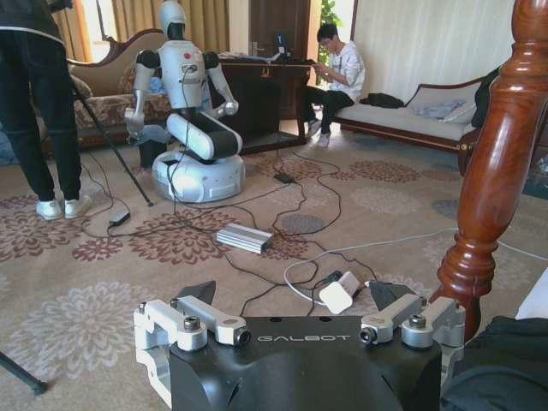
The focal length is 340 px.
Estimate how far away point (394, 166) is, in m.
2.964
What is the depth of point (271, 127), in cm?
329.2
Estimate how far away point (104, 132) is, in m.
1.821
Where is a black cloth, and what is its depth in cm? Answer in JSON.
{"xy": [334, 100], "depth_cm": 345.2}
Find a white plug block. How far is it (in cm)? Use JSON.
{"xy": [337, 294], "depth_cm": 121.4}
